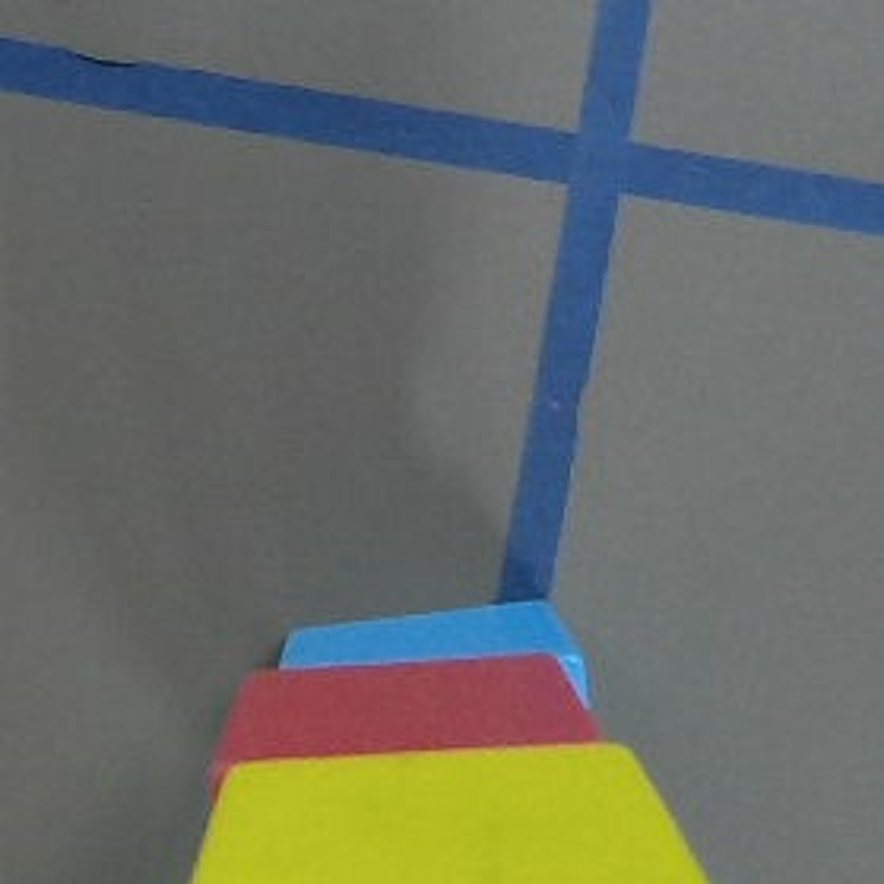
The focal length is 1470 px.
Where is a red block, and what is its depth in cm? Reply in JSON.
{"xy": [540, 708], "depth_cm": 19.9}
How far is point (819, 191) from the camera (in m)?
0.279
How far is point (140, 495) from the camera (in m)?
0.280
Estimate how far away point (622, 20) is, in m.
0.278
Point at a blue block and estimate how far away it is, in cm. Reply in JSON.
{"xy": [492, 628], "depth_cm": 26.7}
